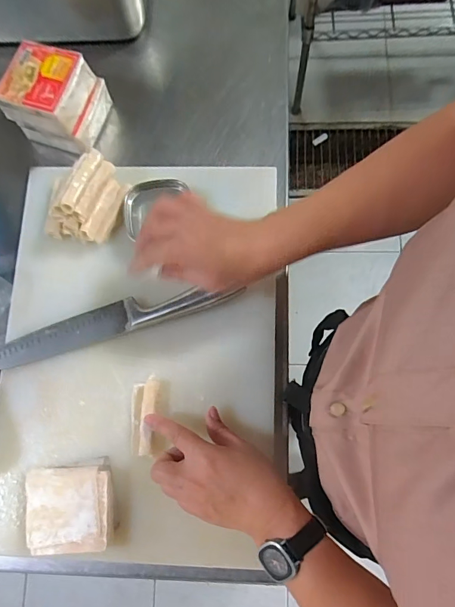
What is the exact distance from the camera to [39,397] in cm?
42.9

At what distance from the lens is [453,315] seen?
7.81 inches

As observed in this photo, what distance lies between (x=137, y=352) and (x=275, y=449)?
186 millimetres

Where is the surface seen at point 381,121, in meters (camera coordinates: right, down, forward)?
(0.608, -0.673, 1.754)

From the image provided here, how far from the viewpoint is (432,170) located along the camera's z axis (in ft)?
1.157

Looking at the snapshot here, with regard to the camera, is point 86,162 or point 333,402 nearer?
point 333,402

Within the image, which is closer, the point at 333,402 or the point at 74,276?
the point at 333,402

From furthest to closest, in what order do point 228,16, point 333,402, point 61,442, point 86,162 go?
point 228,16 > point 86,162 > point 61,442 > point 333,402

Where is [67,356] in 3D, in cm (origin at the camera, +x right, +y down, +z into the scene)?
(-18.2, 6.8, 44.3)

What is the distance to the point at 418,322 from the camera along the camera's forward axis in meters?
0.212

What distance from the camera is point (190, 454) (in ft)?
1.127

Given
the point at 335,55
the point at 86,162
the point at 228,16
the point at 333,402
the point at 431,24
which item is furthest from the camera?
the point at 335,55

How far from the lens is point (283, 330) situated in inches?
18.05

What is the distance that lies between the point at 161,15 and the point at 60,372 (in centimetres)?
51.2

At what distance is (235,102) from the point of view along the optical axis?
1.957 ft

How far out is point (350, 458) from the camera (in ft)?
0.925

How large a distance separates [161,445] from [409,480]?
0.261 meters

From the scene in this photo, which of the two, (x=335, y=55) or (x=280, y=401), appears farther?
(x=335, y=55)

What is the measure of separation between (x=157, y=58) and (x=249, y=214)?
0.269m

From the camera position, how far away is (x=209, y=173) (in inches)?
20.86

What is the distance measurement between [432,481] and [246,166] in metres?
0.439

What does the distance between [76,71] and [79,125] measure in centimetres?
5.3

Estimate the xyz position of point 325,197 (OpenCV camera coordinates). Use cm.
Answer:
(8.5, -8.4, 37.2)
